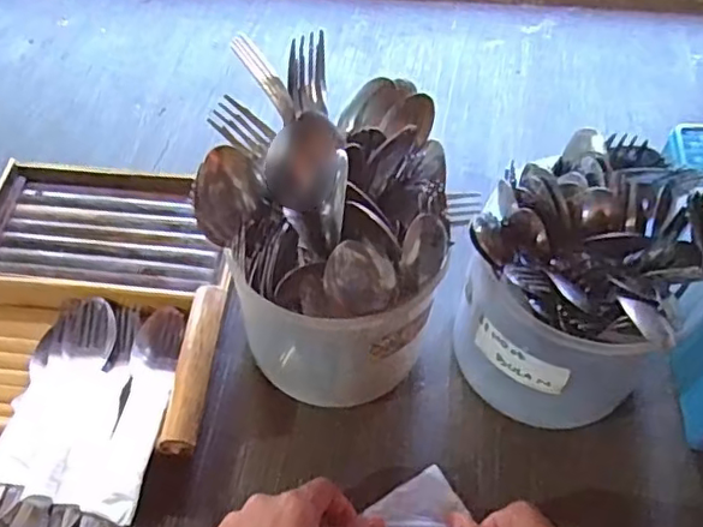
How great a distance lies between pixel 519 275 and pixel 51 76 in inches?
21.09

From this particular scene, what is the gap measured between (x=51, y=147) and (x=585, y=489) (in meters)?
0.538

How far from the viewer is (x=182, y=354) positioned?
490mm

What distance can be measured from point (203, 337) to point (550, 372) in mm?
236

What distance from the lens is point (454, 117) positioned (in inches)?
27.01

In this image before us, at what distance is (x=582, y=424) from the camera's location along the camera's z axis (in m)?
0.506

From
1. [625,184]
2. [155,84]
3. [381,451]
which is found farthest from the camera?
[155,84]

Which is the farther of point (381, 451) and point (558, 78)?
point (558, 78)

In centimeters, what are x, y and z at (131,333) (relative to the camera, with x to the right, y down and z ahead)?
(-16.8, 5.3, 51.6)

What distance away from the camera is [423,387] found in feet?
1.698

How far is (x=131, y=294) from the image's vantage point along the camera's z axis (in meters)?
0.529

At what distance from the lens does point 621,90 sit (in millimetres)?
707

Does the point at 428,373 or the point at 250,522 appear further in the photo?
the point at 428,373

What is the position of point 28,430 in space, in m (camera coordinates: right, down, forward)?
(-0.220, 0.114, 0.453)

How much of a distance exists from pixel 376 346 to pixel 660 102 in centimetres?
44.8

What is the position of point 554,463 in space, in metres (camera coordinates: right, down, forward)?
(0.141, 0.140, 0.493)

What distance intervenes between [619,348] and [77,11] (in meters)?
0.663

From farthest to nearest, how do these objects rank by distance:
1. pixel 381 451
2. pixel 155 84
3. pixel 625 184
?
pixel 155 84, pixel 381 451, pixel 625 184

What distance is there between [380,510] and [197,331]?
0.177m

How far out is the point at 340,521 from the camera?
443 millimetres

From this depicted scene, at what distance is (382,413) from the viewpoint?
19.91 inches

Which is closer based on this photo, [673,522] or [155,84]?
[673,522]

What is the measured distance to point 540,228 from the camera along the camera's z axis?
0.424 metres
